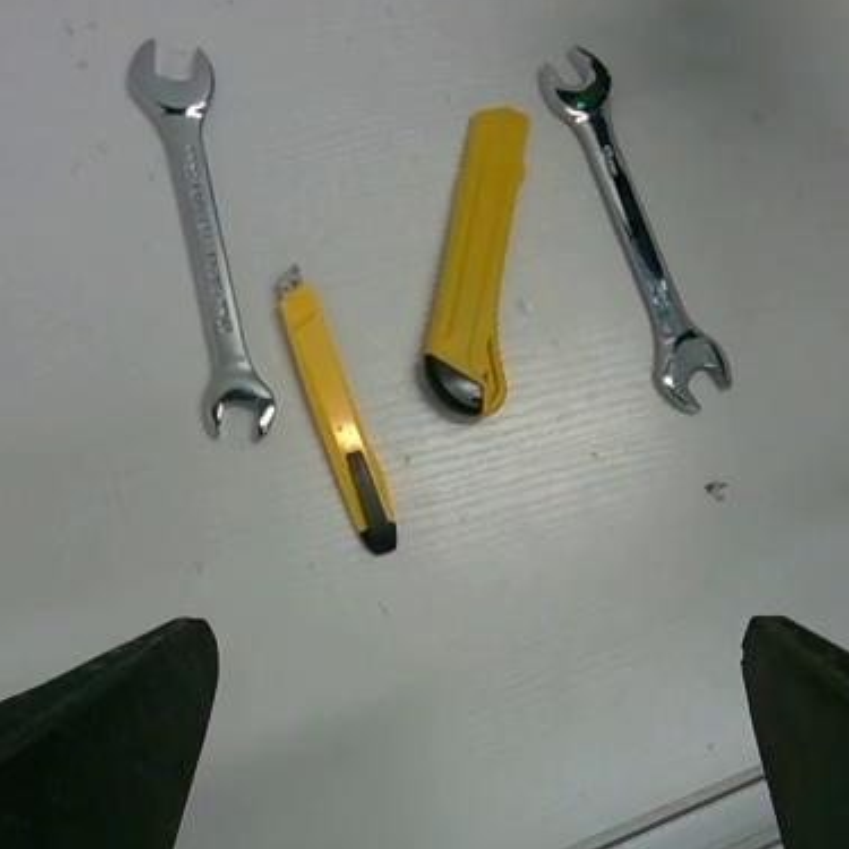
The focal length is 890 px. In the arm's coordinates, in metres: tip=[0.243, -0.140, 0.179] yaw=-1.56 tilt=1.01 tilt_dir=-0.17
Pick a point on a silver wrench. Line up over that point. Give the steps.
Silver wrench: at (175, 105)
Spot straight below the gripper: (368, 631)
Gap right in the picture: about -0.071 m
Gap up in the picture: about 0.189 m
Picture right, in the arm's axes = (cos(yaw), sin(yaw)) = (cos(-1.56), sin(-1.56)) = (0.011, -1.000)
Picture up, in the arm's axes = (-sin(yaw), cos(yaw)) = (1.000, 0.011)
Move = gap right * picture right + gap up * picture up = -0.071 * (0.011, -1.000) + 0.189 * (1.000, 0.011) = (0.188, 0.073) m
New position = tip + move = (0.243, -0.140) + (0.188, 0.073) = (0.431, -0.067) m
Length of the move = sqrt(0.188^2 + 0.073^2) = 0.202 m
Lined up before the move (within 0.02 m)? 0.202 >= 0.02, so no
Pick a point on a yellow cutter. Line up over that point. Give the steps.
Yellow cutter: at (336, 417)
Spot straight below the gripper: (368, 631)
Gap right in the picture: about -0.013 m
Gap up in the picture: about 0.077 m
Picture right, in the arm's axes = (cos(yaw), sin(yaw)) = (cos(-1.56), sin(-1.56)) = (0.011, -1.000)
Picture up, in the arm's axes = (-sin(yaw), cos(yaw)) = (1.000, 0.011)
Move = gap right * picture right + gap up * picture up = -0.013 * (0.011, -1.000) + 0.077 * (1.000, 0.011) = (0.077, 0.014) m
New position = tip + move = (0.243, -0.140) + (0.077, 0.014) = (0.320, -0.126) m
Length of the move = sqrt(0.077^2 + 0.014^2) = 0.078 m
Lined up before the move (within 0.02 m)? 0.078 >= 0.02, so no
